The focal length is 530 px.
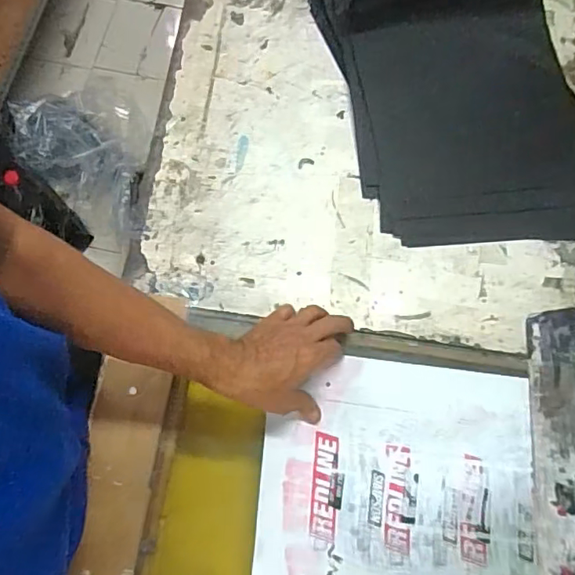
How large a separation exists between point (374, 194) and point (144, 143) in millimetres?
1064

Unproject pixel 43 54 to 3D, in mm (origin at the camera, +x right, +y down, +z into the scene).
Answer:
(-747, -715, 1511)

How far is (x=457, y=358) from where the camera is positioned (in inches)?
24.23

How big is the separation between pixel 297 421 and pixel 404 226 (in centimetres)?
26.8

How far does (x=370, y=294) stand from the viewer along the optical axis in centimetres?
62.9

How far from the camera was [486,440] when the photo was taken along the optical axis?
58.7 centimetres

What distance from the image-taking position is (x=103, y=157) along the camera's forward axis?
51.07 inches

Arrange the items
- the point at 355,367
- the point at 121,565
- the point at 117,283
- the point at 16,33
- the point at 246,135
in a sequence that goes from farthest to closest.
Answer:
the point at 16,33, the point at 246,135, the point at 355,367, the point at 121,565, the point at 117,283

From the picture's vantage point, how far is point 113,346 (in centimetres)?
45.1

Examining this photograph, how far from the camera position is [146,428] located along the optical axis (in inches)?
21.58

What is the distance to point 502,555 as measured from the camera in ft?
1.826

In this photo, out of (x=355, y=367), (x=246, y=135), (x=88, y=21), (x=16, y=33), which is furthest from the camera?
(x=88, y=21)

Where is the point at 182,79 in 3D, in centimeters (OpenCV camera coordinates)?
(-14.2, -28.1, 68.8)

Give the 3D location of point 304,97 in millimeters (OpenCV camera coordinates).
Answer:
(21, -254, 702)

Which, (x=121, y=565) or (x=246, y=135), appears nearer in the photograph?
(x=121, y=565)

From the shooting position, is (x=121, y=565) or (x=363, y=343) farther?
(x=363, y=343)

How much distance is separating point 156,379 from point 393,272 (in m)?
0.301

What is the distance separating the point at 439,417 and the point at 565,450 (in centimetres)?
31.0

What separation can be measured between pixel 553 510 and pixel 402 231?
0.415 meters

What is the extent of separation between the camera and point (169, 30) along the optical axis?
167.2 centimetres

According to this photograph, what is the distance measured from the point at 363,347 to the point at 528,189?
0.292m

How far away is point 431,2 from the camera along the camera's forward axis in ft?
2.298

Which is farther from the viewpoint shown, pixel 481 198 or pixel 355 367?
pixel 481 198
